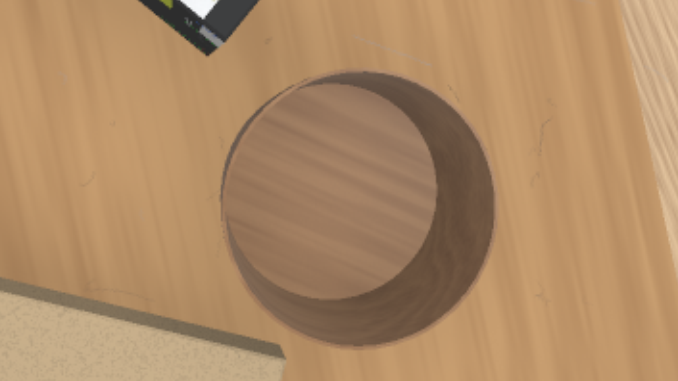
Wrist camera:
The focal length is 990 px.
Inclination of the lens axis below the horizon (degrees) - 78°
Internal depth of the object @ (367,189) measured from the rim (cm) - 4.8 cm
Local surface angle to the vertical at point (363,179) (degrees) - 90°
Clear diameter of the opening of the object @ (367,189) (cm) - 7.3 cm
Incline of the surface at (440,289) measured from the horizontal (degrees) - 87°
